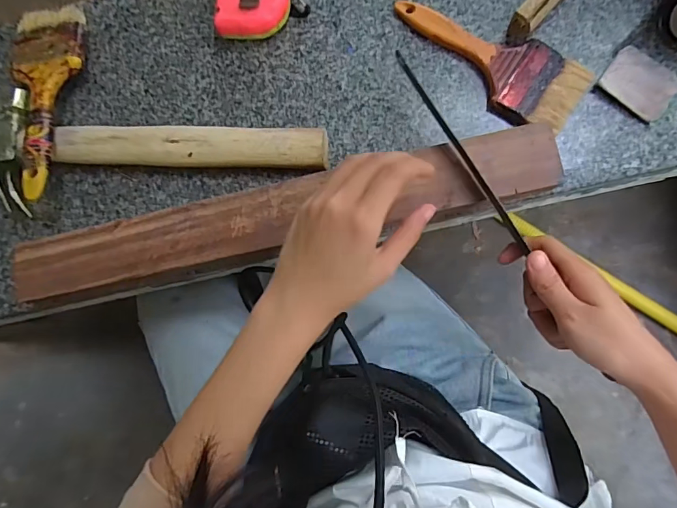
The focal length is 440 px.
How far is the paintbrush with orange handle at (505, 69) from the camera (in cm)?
40.0
